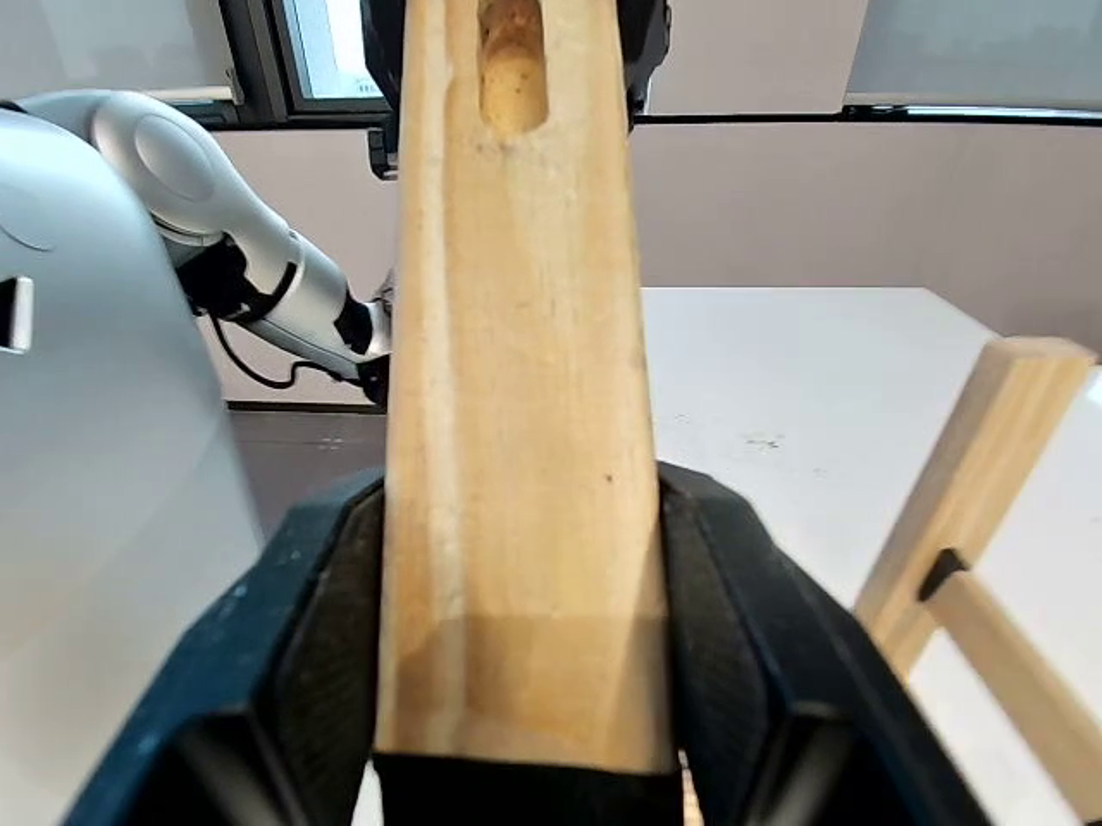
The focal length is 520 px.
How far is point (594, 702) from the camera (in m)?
0.069
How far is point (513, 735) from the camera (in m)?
0.068
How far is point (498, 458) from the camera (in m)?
0.079
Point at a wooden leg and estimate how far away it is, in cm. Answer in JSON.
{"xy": [522, 653], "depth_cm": 7.1}
